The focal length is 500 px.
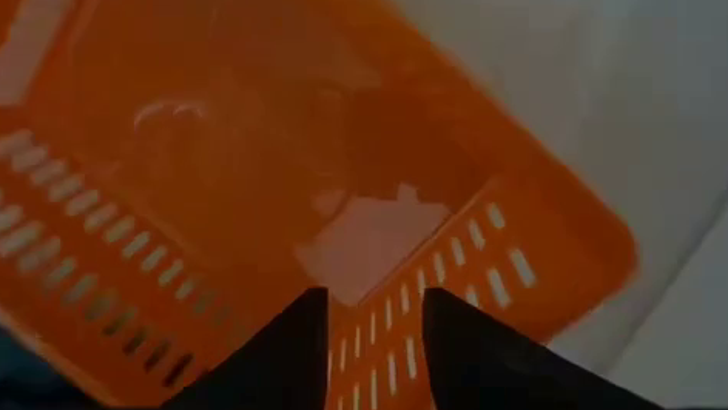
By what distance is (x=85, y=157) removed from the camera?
154 mm

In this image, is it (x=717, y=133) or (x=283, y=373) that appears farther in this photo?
(x=717, y=133)

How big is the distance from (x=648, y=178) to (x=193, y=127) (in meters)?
0.132

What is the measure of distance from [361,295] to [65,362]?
8.4 centimetres

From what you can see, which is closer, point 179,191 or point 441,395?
point 441,395

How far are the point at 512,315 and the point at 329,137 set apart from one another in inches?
2.70

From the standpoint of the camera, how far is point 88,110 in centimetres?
14.8

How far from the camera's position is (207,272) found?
0.531 ft

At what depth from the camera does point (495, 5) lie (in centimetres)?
13.4

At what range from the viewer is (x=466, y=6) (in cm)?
13.5

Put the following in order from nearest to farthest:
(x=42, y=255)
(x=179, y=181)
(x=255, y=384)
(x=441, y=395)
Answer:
(x=255, y=384) < (x=441, y=395) < (x=42, y=255) < (x=179, y=181)

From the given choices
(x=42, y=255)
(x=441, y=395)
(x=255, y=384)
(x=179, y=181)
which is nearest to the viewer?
(x=255, y=384)

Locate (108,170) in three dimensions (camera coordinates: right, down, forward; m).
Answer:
(-0.081, -0.011, 0.154)

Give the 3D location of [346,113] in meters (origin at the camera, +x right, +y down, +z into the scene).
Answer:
(-0.005, -0.026, 0.141)

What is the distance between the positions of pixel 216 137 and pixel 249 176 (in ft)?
0.049

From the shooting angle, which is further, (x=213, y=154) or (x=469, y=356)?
(x=213, y=154)

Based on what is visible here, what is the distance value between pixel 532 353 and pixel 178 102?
0.119 metres

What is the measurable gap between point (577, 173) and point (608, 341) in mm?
58

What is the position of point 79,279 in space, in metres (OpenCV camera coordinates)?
(-0.079, 0.021, 0.133)

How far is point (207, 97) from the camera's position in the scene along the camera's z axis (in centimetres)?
14.5

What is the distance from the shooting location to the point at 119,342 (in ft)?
0.427

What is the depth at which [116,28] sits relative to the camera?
0.140 metres

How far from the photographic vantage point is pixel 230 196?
153mm
